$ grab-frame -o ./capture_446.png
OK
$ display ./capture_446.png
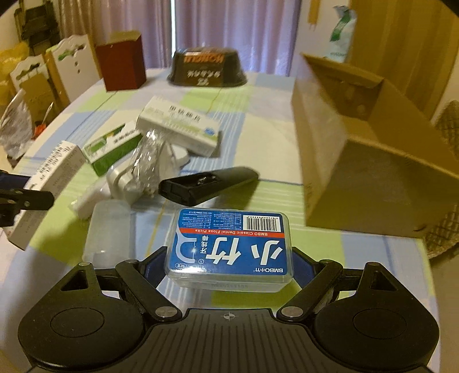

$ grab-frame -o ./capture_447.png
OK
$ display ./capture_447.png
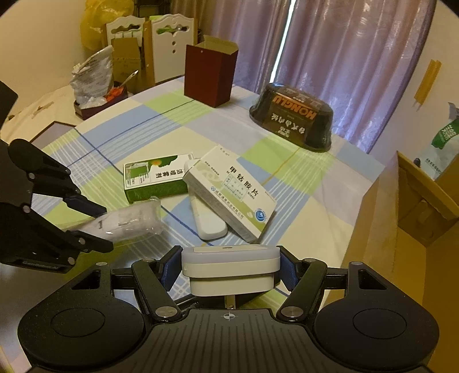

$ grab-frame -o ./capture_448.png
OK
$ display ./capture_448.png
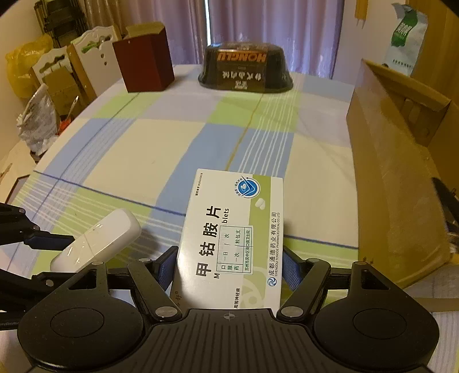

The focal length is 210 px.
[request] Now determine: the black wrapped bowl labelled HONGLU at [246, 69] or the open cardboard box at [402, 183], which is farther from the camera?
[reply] black wrapped bowl labelled HONGLU
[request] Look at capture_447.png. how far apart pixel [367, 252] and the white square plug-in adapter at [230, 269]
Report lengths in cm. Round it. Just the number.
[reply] 19
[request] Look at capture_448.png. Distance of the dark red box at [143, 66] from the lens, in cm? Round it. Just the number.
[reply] 37
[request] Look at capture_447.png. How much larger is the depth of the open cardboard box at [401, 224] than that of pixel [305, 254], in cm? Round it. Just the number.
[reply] 5
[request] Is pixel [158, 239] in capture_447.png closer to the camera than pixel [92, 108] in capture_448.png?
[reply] yep
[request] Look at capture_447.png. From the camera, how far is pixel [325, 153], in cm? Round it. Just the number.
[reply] 44
